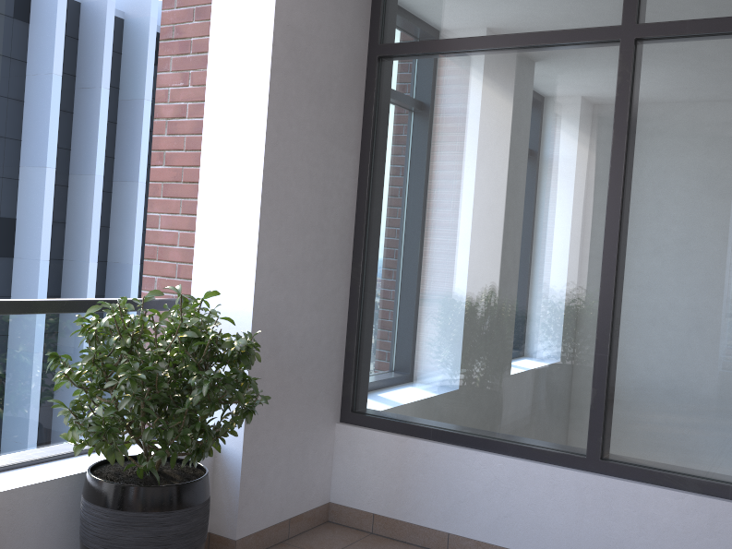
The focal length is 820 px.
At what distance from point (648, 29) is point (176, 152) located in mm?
2104

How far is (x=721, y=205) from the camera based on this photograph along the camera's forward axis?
332cm

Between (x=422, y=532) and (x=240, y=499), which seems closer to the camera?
(x=240, y=499)

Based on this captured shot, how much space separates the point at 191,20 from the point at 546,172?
1.73 meters

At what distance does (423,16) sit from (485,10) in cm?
32

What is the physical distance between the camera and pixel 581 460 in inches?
140

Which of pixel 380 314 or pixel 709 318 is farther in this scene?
pixel 380 314

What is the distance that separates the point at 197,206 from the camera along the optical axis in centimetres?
362

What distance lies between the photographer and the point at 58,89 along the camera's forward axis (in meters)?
59.2

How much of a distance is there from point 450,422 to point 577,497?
669mm

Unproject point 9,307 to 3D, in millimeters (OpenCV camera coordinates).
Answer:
(-1229, 115, 2797)

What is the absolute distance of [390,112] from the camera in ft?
13.4

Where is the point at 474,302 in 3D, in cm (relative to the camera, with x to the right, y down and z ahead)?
(51, 13, 383)

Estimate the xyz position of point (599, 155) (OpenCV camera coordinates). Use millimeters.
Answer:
(1008, -514, 3556)

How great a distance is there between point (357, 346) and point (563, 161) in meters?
1.35

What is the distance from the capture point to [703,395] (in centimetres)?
333

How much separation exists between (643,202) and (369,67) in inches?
59.3

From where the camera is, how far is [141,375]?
2.50 meters

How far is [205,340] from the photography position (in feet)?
8.86

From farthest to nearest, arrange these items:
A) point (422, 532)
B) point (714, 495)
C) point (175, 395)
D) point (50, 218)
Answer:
point (50, 218) → point (422, 532) → point (714, 495) → point (175, 395)

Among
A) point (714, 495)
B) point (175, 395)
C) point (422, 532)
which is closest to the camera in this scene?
point (175, 395)

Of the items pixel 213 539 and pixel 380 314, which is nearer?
pixel 213 539

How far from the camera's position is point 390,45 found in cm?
405
